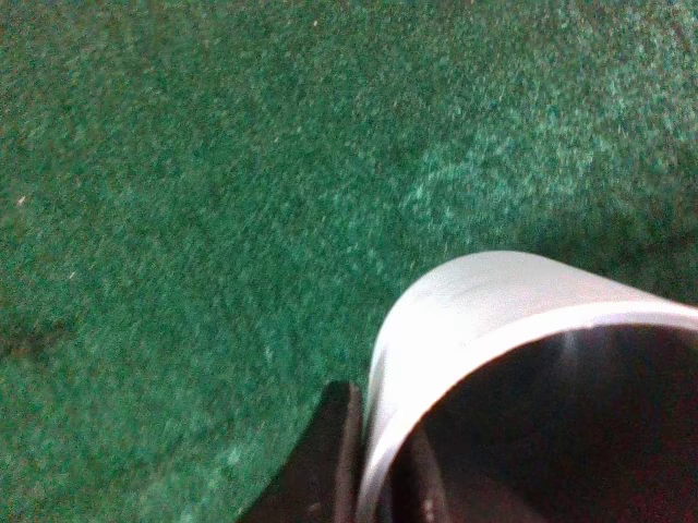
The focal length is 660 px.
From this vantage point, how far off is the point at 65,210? 0.282 meters.
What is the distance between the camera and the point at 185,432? The camera is 0.294 meters from the point at 185,432.
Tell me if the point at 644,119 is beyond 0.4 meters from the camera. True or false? false
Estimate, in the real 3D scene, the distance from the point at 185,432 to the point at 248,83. ~0.154 meters
